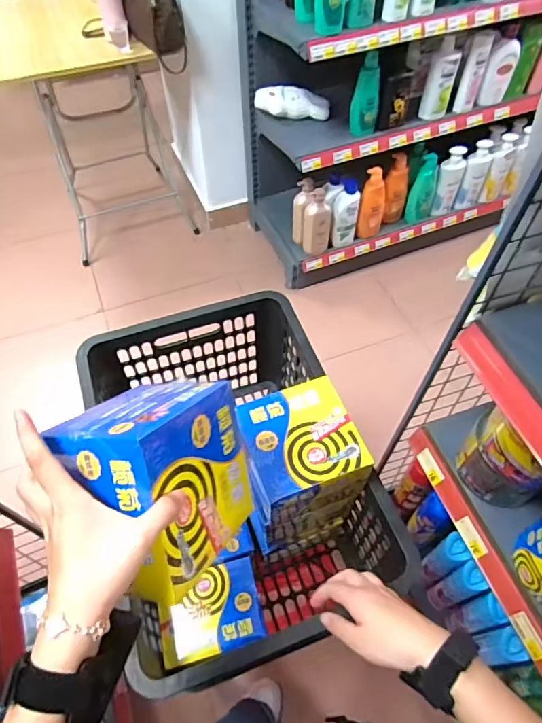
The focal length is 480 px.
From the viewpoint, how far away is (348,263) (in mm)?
1712

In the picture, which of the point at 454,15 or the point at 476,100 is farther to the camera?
the point at 476,100

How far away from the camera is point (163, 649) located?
0.607 m

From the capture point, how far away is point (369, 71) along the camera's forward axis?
51.22 inches

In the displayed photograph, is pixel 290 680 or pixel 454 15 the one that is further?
pixel 454 15

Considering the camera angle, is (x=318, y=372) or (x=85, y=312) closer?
(x=318, y=372)

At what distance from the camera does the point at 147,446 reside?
1.081 ft

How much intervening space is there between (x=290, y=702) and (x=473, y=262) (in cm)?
101.0

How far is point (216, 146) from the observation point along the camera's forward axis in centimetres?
169.4

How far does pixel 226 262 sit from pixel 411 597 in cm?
131.6

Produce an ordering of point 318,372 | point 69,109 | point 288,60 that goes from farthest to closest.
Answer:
point 69,109
point 288,60
point 318,372

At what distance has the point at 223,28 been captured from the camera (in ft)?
4.681

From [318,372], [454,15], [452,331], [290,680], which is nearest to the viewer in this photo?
[452,331]

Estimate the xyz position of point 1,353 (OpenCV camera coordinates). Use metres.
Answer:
(-0.908, -0.026, 1.610)

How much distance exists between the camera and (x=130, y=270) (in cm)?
184.0

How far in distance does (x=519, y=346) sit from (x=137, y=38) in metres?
1.380

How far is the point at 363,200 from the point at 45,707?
5.043 ft

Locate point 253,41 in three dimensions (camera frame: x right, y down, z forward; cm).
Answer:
(-5.1, -94.4, 141.1)

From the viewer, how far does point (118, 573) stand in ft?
0.974

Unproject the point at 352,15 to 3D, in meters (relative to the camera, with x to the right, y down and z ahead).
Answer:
(0.195, -0.831, 1.152)

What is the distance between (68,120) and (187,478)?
66.27 inches

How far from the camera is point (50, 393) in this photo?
1515 millimetres

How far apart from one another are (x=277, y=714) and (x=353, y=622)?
2.549 feet
